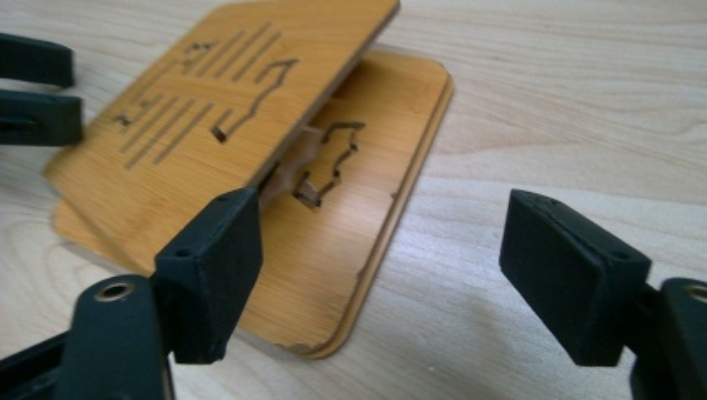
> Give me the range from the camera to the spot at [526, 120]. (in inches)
Approximately 6.0 in.
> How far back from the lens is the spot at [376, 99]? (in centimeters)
Approximately 16.3 cm.
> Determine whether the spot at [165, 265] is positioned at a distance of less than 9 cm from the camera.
Yes.
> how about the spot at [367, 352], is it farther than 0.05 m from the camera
Yes.
